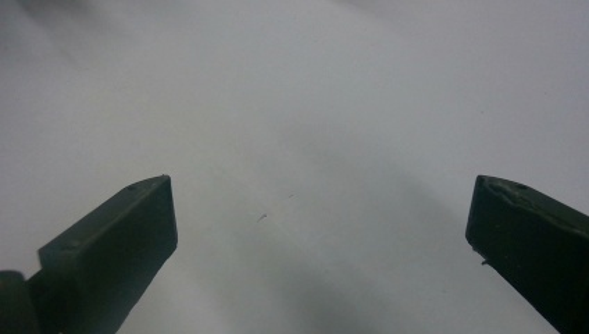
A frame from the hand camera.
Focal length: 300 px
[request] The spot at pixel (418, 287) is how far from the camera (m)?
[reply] 0.138 meters
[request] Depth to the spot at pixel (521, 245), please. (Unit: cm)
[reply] 7.2 centimeters
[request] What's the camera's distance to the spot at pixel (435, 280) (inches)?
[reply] 5.5 inches
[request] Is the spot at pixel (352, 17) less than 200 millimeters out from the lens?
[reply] No
